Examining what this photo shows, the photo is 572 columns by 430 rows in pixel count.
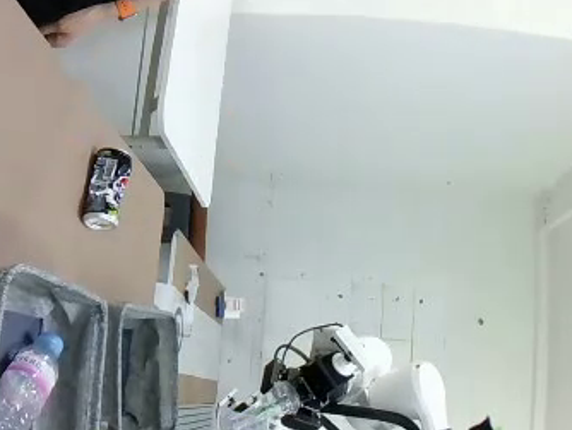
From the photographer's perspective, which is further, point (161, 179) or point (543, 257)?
point (543, 257)

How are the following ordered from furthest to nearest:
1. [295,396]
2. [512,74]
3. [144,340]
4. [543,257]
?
[543,257] > [512,74] > [144,340] > [295,396]

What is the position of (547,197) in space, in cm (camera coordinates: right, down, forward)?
(170.2, -13.8, 382.8)

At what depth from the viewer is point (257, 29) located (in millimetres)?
2606

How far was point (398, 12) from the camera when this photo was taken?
237.7cm

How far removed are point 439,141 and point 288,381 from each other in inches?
107.86

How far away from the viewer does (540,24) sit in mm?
2295

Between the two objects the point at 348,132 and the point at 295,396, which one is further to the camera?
the point at 348,132

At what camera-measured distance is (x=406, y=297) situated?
3782 millimetres

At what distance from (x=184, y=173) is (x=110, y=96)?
264 millimetres

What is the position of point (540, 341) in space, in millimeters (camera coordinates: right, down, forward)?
(1612, 769, 3649)

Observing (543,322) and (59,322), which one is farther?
(543,322)

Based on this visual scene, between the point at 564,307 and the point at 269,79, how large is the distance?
2126mm

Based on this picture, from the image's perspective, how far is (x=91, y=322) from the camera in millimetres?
720

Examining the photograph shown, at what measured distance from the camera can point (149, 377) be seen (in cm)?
103.6

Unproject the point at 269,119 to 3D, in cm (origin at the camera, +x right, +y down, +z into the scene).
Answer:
(-8.7, -53.1, 341.4)

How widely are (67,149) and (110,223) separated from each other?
0.410ft

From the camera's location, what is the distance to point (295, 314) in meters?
3.783

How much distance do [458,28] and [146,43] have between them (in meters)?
1.500

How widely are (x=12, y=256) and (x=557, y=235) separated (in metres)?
3.600

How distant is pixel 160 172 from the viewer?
152.5 cm

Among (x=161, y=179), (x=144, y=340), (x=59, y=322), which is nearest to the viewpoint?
(x=59, y=322)

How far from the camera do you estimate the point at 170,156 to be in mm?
1441
